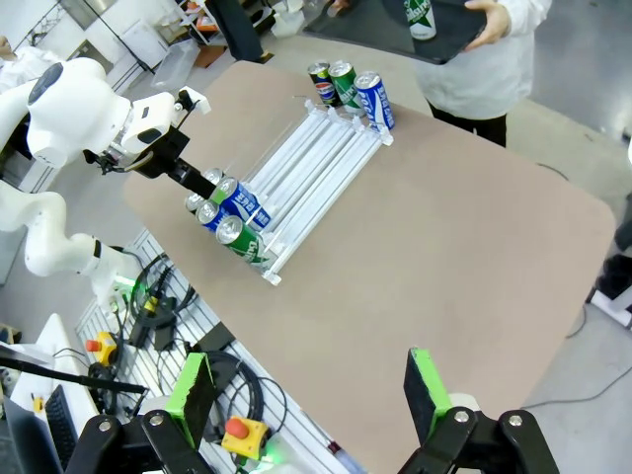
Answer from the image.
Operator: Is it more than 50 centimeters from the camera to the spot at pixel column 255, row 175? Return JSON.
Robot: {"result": true}
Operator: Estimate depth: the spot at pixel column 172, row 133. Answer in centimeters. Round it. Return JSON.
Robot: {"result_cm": 47}
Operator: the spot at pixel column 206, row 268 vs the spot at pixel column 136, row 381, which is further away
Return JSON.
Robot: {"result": "spot at pixel column 136, row 381"}
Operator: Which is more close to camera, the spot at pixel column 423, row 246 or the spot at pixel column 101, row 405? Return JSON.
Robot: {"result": "spot at pixel column 423, row 246"}
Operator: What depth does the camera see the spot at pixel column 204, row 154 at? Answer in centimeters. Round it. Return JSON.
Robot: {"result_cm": 93}
